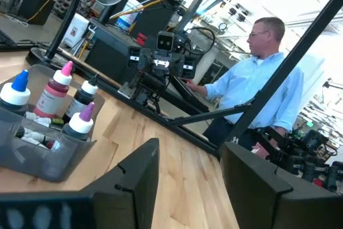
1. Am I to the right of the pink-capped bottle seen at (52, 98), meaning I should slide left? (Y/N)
Y.
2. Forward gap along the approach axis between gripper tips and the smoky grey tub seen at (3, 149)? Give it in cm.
10.4
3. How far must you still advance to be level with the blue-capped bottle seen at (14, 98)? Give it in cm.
11.2
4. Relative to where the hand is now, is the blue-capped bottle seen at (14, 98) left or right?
left
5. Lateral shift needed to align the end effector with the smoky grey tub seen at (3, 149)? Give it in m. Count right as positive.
-0.191
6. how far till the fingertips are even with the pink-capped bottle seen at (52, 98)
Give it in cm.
14.6
